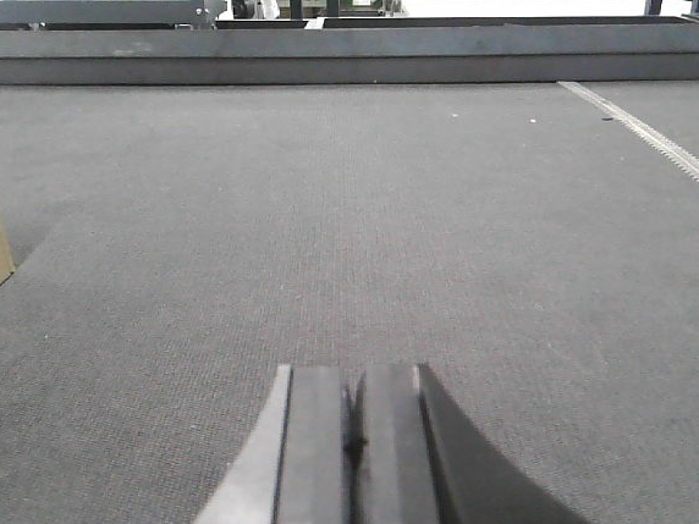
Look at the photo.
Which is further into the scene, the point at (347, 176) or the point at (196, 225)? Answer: point at (347, 176)
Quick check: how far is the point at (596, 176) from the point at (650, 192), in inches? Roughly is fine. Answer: 2
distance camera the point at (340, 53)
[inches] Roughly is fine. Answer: 34
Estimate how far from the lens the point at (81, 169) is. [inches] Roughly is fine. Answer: 24
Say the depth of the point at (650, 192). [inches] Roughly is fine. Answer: 21
